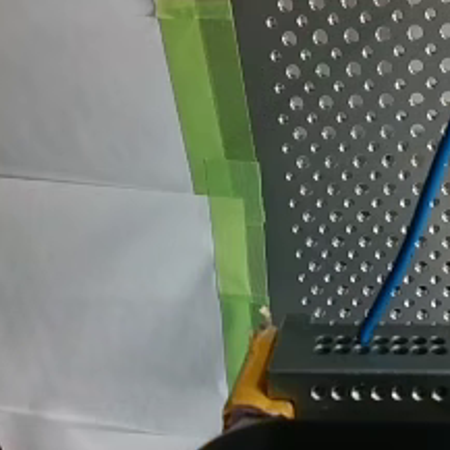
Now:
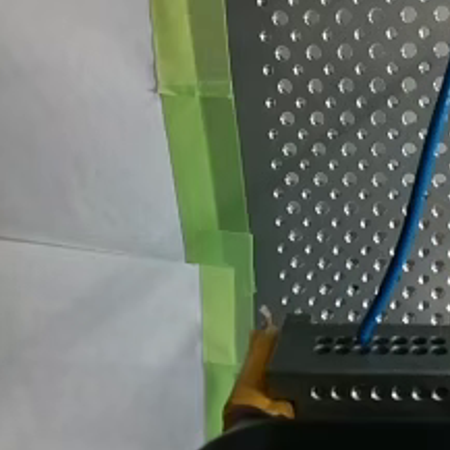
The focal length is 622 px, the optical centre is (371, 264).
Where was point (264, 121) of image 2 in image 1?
[266, 43]
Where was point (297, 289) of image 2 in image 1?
[307, 217]
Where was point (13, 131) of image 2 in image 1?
[12, 65]
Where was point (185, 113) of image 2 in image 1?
[184, 37]
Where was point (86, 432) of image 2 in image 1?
[107, 366]
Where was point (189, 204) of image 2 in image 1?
[194, 133]
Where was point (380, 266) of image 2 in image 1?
[390, 191]
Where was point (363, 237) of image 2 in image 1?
[372, 161]
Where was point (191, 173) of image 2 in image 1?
[194, 101]
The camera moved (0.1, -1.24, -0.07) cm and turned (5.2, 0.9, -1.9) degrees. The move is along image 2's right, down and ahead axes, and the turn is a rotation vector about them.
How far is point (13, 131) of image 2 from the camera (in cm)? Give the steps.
In image 1: (12, 65)
Lens distortion: small
Without the rotation = (12, 65) rotated by (-5.2, -0.9, 1.9) degrees = (14, 113)
Parallax in y = 113 - 131 = -18 px
Pixels from centre = 113 - 264 = -151 px
Depth = (focal length · move down - pixels from centre · move ahead) / parallax = (622 · (-1.24) - (-151) · (-0.07)) / (-18) = (-771.28 - 10.57) / (-18) = -781.85 / (-18) = 43.4 cm
